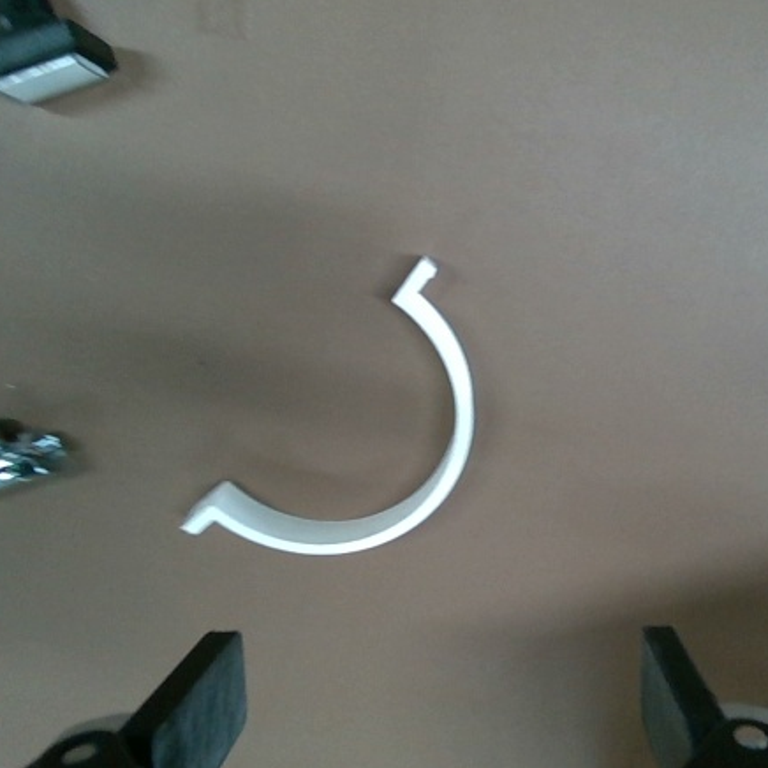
[request] Distance the end effector must still advance to draw level with the white curved strip at [446, 483]?
[reply] 20.2 centimetres
